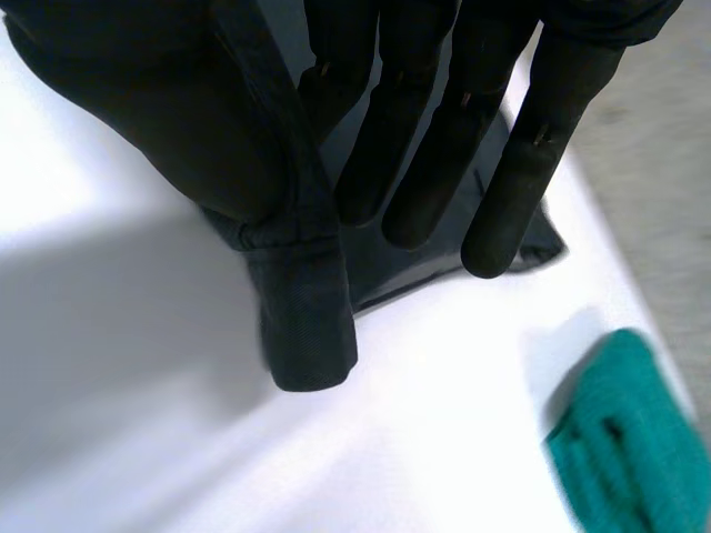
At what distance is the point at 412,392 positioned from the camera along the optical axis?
261 millimetres

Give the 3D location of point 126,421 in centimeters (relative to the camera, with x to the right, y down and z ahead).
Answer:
(-8.3, 5.8, 16.0)

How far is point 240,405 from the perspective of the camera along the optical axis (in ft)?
0.616

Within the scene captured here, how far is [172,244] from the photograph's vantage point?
0.188 m

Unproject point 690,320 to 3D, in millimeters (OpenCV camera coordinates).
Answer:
(462, 79, 591)

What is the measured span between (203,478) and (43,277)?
0.096 meters

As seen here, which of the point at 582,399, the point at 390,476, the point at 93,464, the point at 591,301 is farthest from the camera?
the point at 591,301

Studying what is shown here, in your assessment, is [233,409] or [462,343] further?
[462,343]

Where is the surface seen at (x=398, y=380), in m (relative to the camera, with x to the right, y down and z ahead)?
(0.027, 0.069, 0.256)

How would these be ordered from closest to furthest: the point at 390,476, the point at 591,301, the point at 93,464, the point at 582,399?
the point at 93,464
the point at 390,476
the point at 582,399
the point at 591,301

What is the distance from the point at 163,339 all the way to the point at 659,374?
47.5cm

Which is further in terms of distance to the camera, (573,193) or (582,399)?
(573,193)

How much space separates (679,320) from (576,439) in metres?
0.402

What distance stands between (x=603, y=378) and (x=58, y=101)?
406mm

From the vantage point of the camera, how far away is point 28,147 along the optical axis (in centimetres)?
16.3

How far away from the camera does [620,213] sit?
0.613 meters

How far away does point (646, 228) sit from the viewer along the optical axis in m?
0.598

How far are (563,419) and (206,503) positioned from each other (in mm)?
290

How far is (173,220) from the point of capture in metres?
0.191

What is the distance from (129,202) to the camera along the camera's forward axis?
181 millimetres

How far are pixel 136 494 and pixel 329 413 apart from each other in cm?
9.1

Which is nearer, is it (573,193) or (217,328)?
(217,328)

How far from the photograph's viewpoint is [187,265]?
18.9 centimetres
